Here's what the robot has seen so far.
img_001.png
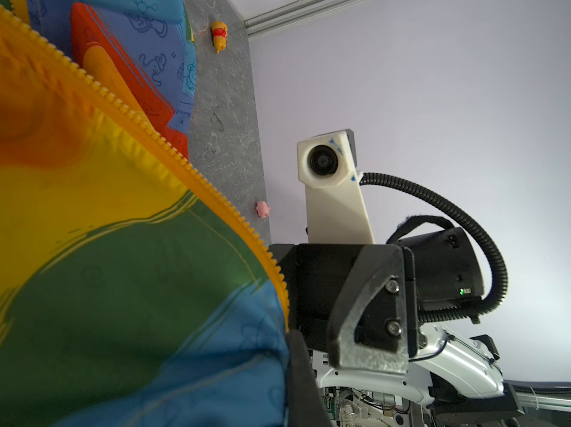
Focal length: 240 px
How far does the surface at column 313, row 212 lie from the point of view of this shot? Roughly 16.1 centimetres.
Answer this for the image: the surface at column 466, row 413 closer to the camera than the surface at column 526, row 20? yes
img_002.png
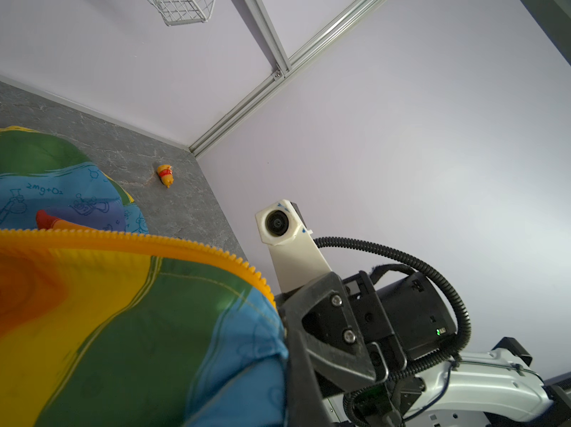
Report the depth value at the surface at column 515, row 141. That's 61.7 centimetres.
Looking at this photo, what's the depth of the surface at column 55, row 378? Looks like 7.8 centimetres.
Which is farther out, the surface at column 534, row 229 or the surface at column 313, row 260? The surface at column 534, row 229 sits farther back.
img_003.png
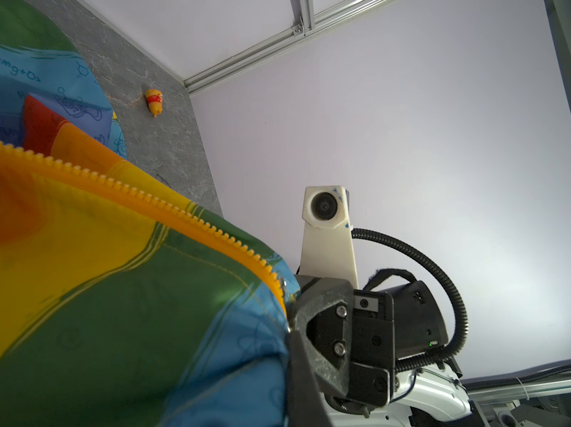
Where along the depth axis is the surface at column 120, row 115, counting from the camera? The camera is 41.6 centimetres from the surface at column 120, row 115.
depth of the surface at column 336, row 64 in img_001 Estimated at 67.5 centimetres.
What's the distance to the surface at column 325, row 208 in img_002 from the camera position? Looks like 72.9 centimetres.
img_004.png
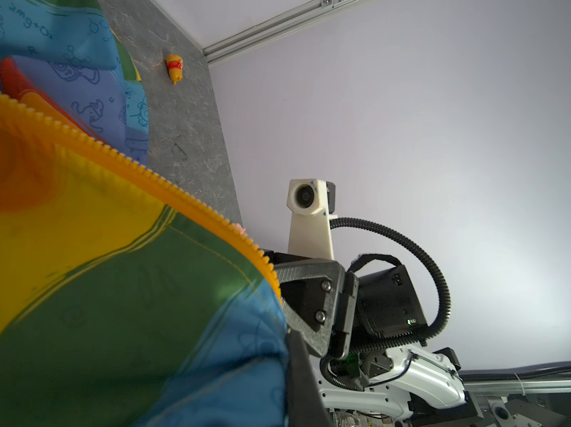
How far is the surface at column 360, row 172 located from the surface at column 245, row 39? My estimate is 49.0 centimetres.
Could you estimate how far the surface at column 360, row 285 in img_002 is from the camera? Close to 17.0 centimetres.
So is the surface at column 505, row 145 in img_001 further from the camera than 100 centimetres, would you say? no
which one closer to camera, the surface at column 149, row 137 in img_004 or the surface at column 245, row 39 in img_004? The surface at column 149, row 137 in img_004 is in front.
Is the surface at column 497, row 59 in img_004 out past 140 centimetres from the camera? no
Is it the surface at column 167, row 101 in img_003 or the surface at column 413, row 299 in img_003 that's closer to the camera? The surface at column 413, row 299 in img_003 is in front.
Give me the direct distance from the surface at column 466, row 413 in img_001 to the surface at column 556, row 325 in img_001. 51.0 centimetres or so.
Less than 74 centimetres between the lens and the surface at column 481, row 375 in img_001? yes
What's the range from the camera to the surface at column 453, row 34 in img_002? 64.5 centimetres from the camera.
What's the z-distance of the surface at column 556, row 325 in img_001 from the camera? It's roughly 63.1 centimetres from the lens.
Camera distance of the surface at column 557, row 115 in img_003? The camera is 62.0 centimetres from the surface at column 557, row 115 in img_003.
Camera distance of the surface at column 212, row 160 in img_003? Looks like 75.0 centimetres.
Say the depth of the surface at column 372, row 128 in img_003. It's about 68.7 centimetres away.
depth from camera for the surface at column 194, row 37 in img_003 Close to 59.2 centimetres.
